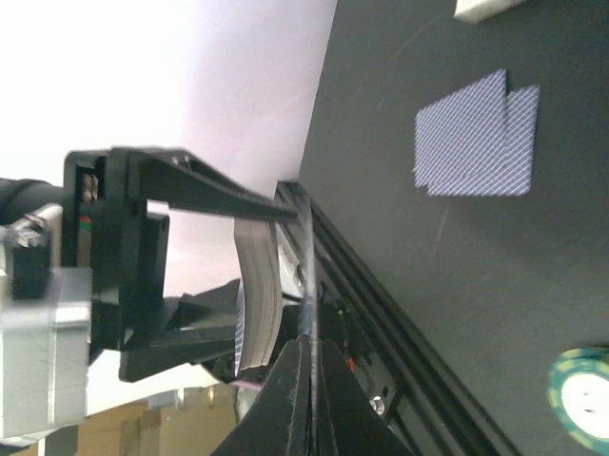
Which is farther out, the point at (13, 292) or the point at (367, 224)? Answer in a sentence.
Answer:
That would be the point at (367, 224).
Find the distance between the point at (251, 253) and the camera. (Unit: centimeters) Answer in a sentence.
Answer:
That's 16.2 centimeters.
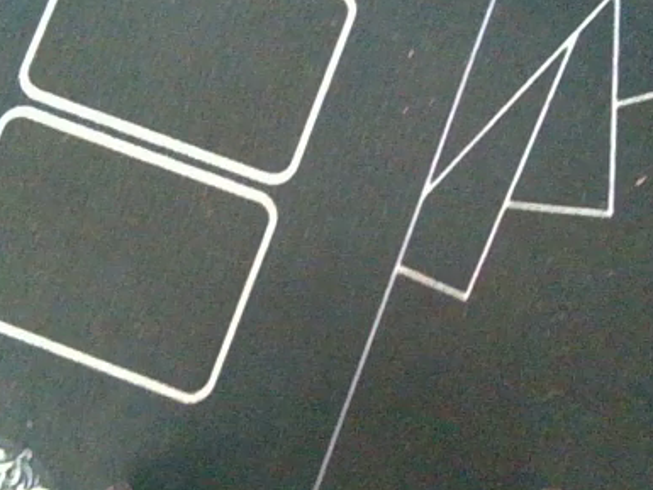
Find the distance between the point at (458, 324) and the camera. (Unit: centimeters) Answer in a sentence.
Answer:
That's 10.1 centimeters.
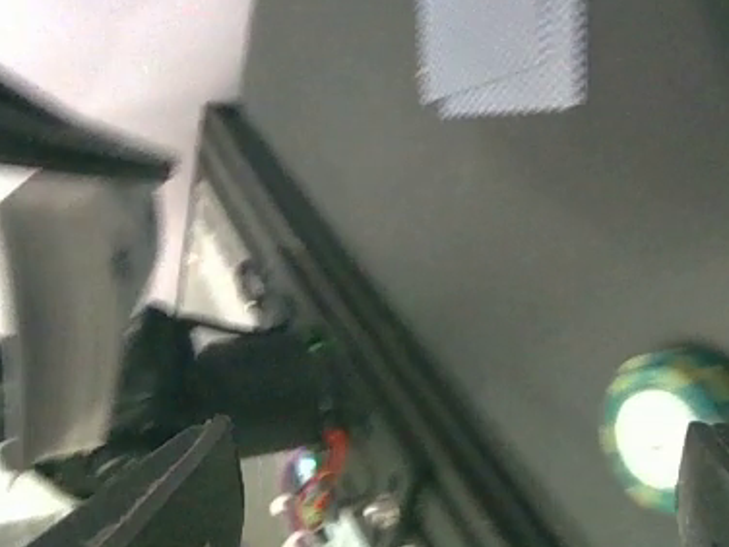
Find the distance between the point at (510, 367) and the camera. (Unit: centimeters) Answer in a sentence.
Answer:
That's 29.4 centimeters.
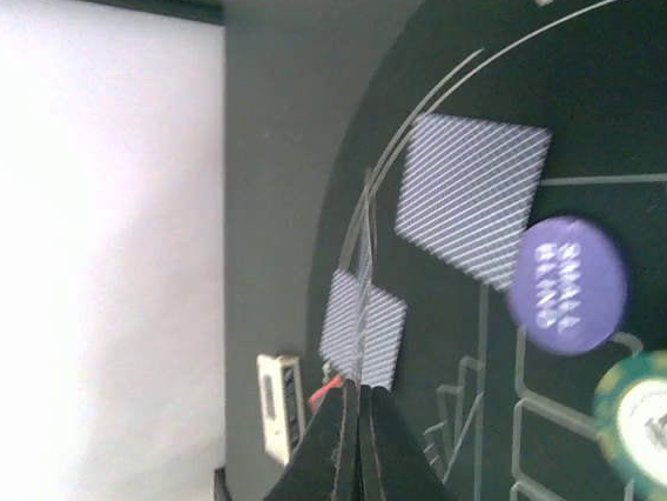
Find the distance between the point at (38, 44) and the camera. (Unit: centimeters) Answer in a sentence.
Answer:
That's 57.2 centimeters.
